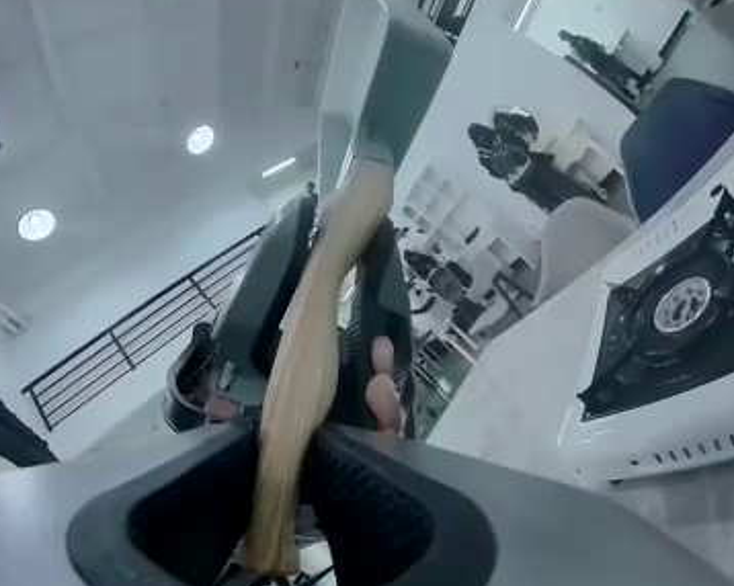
(1) Roughly how far is point (35, 410) from point (85, 341) in the actual scene (m)? Round it. Tell me briefly.
Solution: A straight line from point (35, 410) to point (85, 341) would be 1.2 m long.
(2) Measure how far point (103, 363) and point (199, 87) are from each other. Use m. Round it. Tell me briefly.
Solution: The estimated distance from point (199, 87) to point (103, 363) is 4.8 m.
(3) What is the distance between the camera and point (85, 341) (m)? Round it. Tell me briefly.
Solution: From the lens, point (85, 341) is about 3.2 m away.
(4) How far off is point (277, 27) from point (105, 154) (m)? Round it. Tell me briefly.
Solution: The real-world distance between point (105, 154) and point (277, 27) is approximately 4.0 m.
(5) Point (519, 433) is it farther from camera than point (103, 363)? Reply YES or NO.
Solution: NO
(6) which one is more distant point (277, 27) or point (105, 154)
Tell me briefly.
Solution: Comparing point (105, 154) and point (277, 27), the more distant object is point (277, 27).
(7) How far into the scene is point (35, 410), counting from the camera (m)? Round it. Tell me briefly.
Solution: Point (35, 410) lies at roughly 2.5 m from the camera.
